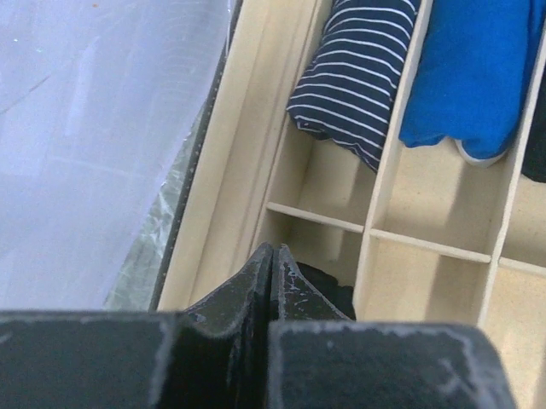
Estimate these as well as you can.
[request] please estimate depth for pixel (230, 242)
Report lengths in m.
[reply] About 0.210 m.
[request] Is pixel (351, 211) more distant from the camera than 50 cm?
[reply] No.
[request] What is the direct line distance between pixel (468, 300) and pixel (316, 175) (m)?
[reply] About 0.115 m.
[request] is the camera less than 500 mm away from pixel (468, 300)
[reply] Yes.
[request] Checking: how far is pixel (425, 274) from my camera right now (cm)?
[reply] About 20.5 cm.
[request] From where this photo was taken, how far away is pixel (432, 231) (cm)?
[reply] About 20.5 cm.
